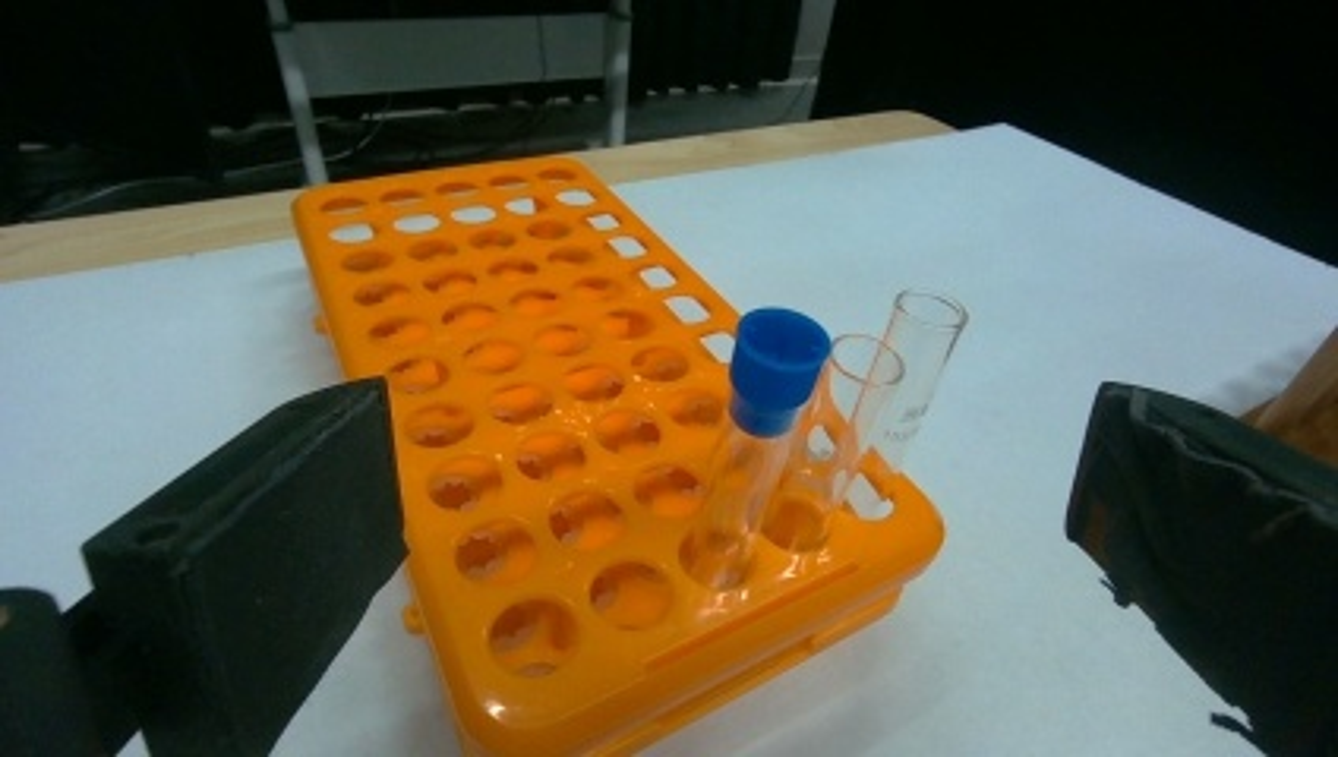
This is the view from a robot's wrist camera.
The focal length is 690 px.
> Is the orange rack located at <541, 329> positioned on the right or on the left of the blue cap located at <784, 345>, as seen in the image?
left
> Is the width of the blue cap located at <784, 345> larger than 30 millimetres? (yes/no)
no
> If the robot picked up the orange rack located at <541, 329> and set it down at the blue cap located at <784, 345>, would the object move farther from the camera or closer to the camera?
closer
